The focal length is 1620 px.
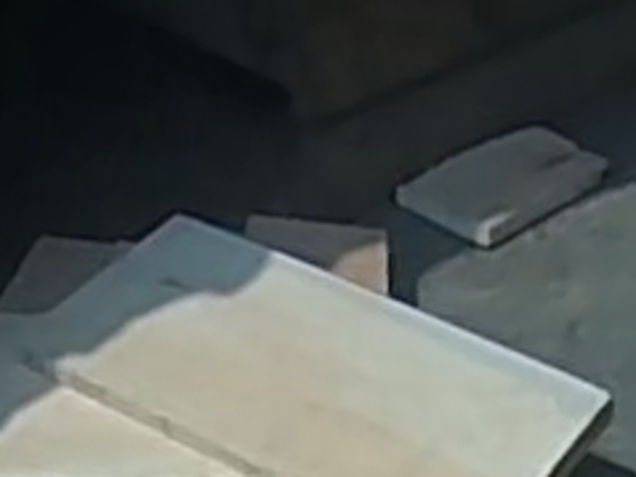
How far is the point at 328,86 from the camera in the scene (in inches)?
45.28

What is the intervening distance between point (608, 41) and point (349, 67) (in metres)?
0.279

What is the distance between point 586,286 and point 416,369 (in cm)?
23.9

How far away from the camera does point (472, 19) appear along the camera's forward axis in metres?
1.217

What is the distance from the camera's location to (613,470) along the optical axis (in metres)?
0.994

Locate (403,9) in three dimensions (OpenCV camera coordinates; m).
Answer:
(0.061, -0.164, 1.159)

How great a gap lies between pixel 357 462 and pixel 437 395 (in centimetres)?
6.2

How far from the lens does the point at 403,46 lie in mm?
1178

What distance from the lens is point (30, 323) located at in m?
1.030

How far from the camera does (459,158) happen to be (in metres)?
1.253

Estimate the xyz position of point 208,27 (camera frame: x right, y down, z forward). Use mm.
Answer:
(-84, -162, 1260)

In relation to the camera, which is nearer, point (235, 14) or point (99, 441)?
point (99, 441)

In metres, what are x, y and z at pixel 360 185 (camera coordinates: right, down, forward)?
(0.032, -0.039, 1.205)

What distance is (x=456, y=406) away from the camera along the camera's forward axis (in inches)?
35.43

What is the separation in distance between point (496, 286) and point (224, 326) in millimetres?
242

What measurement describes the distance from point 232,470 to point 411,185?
0.371 metres

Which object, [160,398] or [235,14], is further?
[235,14]

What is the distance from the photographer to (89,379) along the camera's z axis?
98.1 cm

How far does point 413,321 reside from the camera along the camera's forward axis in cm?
98.1

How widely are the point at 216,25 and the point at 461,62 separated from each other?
0.190 m
